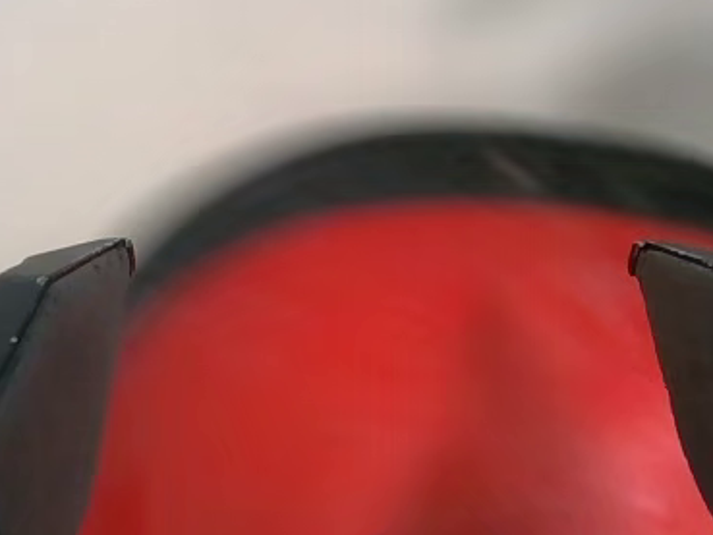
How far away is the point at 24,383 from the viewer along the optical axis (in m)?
0.067

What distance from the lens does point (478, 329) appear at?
0.561 ft

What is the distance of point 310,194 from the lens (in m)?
0.204

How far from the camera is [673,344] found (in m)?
0.097

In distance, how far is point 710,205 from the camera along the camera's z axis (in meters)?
0.207

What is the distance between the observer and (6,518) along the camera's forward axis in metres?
0.063

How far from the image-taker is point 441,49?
272 millimetres

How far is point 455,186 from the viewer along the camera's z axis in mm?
209

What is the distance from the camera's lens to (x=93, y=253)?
0.088 meters
